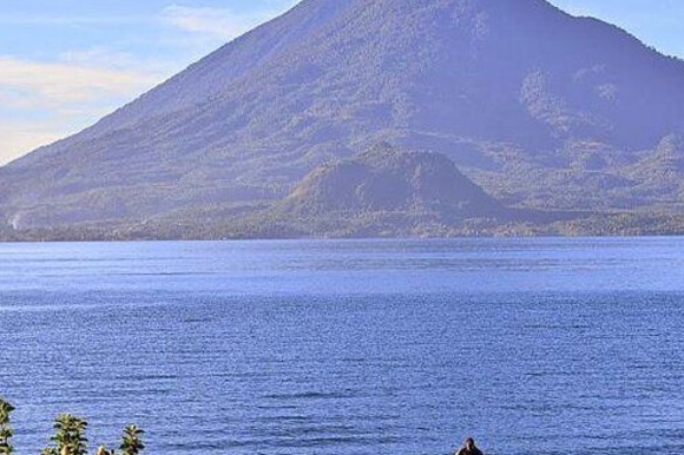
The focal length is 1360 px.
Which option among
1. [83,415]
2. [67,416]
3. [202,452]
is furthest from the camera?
[83,415]

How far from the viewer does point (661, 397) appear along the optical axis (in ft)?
234

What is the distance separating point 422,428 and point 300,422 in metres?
5.83

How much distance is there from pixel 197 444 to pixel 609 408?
71.0 feet

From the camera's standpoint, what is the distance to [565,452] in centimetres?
5595

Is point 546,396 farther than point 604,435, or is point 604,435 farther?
point 546,396

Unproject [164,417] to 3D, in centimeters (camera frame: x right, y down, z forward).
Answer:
(-857, 920, 6592)

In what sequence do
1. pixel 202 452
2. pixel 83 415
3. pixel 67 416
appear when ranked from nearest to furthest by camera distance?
pixel 67 416 < pixel 202 452 < pixel 83 415

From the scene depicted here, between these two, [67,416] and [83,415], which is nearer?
[67,416]

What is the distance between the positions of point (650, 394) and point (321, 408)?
717 inches

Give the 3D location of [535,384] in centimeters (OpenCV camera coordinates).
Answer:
(1109, 900, 7751)

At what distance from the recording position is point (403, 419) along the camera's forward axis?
65142 mm

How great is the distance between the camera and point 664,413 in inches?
2599

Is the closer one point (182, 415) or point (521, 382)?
point (182, 415)

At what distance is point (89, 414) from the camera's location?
68207mm

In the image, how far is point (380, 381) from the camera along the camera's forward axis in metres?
79.5

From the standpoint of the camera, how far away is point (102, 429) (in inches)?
2468

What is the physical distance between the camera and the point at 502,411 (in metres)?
67.5

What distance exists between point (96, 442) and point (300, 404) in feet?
43.7

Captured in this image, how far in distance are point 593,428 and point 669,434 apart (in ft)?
11.3

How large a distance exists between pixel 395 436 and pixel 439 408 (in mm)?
9062

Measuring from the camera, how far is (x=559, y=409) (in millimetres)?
67640

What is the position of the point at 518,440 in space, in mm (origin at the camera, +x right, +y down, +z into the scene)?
(7726, 9331, 59429)
